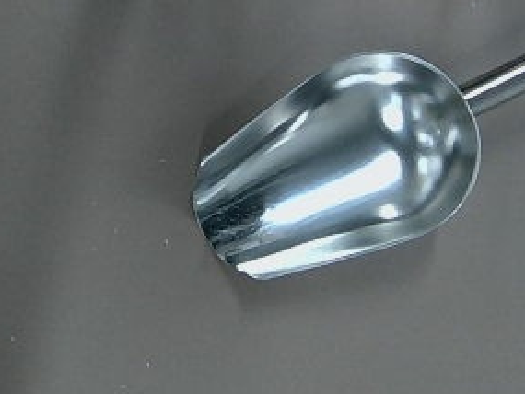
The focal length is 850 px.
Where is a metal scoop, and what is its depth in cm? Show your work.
Location: (361, 161)
Endpoints: (383, 51), (449, 215)
Span in the image = sqrt((449 - 383)**2 + (215 - 51)**2) = 177 px
Physical span ~ 9.0 cm
Distance from the camera = focal length * physical span / span in the image = 850 * 9.0 / 177 = 43.2 cm
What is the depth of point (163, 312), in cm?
44.5
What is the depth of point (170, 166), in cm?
46.3
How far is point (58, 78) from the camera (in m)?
0.47
